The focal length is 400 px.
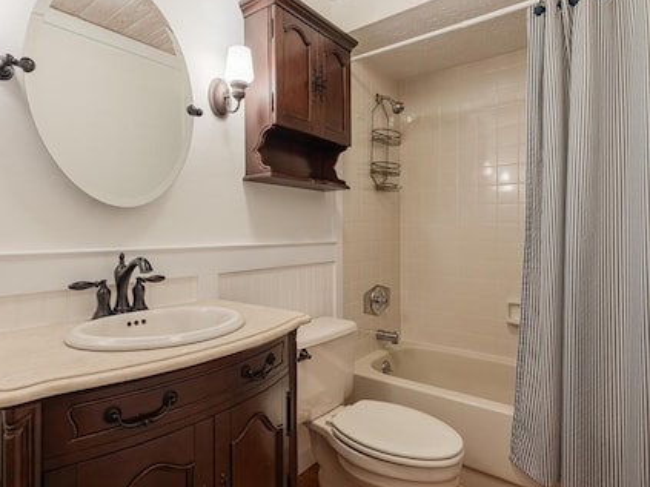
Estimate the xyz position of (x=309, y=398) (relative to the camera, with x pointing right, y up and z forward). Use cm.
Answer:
(-7, -61, 163)

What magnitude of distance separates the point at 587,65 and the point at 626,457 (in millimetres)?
1482

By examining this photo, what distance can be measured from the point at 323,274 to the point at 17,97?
1503 mm

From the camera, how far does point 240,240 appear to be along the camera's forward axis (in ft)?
5.46

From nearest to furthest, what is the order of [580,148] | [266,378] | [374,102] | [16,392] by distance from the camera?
[16,392] < [266,378] < [580,148] < [374,102]

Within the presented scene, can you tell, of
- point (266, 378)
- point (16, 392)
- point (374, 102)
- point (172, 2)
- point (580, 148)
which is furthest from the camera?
point (374, 102)

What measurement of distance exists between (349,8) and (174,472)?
223 cm

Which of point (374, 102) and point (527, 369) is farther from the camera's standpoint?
point (374, 102)

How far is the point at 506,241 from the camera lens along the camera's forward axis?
99.6 inches

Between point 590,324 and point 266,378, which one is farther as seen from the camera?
point 590,324

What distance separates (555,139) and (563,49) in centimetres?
39

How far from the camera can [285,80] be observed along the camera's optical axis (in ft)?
5.29

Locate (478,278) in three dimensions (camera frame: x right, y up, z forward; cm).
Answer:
(96, -22, 264)

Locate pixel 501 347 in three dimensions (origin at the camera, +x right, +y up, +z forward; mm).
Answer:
(1054, -624, 2556)

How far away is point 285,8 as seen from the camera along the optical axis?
1.60 m

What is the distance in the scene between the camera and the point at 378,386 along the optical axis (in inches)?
84.3

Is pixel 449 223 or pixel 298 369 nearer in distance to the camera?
pixel 298 369

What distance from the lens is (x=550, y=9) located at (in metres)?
1.73

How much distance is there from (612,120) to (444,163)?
1145 mm

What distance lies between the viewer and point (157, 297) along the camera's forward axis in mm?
1351

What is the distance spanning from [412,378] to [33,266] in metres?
2.27

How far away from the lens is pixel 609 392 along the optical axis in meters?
1.62

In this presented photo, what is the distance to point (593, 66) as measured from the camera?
1.66 meters
